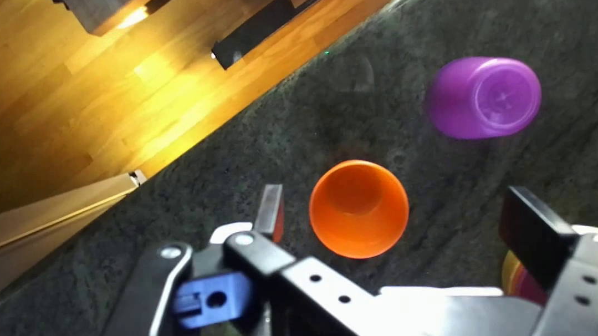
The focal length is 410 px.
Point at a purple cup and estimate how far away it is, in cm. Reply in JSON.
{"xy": [483, 97], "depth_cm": 30.1}
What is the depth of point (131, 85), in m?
1.358
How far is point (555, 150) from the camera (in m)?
0.384
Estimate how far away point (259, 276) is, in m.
0.100
